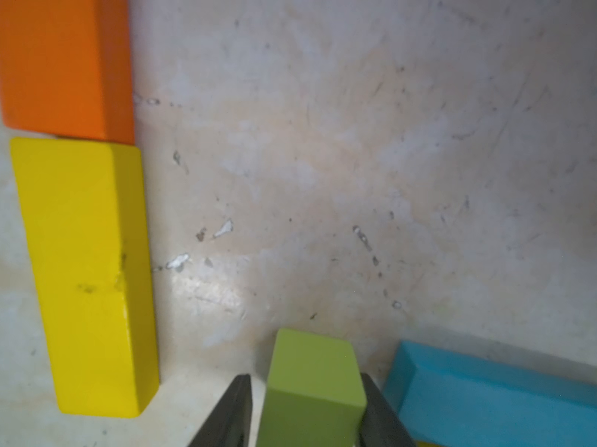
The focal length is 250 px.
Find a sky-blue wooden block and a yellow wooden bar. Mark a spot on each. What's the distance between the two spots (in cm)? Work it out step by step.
Sky-blue wooden block: at (463, 401), depth ≈ 8.8 cm
Yellow wooden bar: at (81, 187), depth ≈ 7.3 cm
Offset across the image ≈ 13.9 cm
Depth offset = 8.8 − 7.3 = 1.5 cm
Straight-line distance = √(offset across the image² + depth offset²) = √(13.9² + 1.5²) = 14.0 cm
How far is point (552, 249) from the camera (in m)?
0.090
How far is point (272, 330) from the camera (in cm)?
9.9
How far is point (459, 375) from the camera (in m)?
0.086
